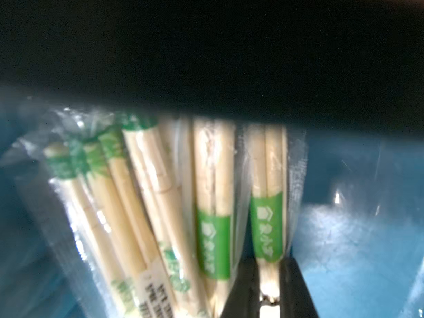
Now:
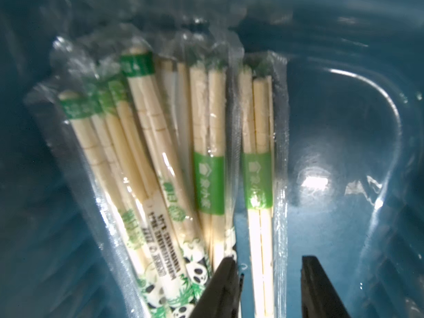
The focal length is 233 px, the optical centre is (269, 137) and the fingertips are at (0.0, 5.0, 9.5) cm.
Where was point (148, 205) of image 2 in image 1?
[145, 277]
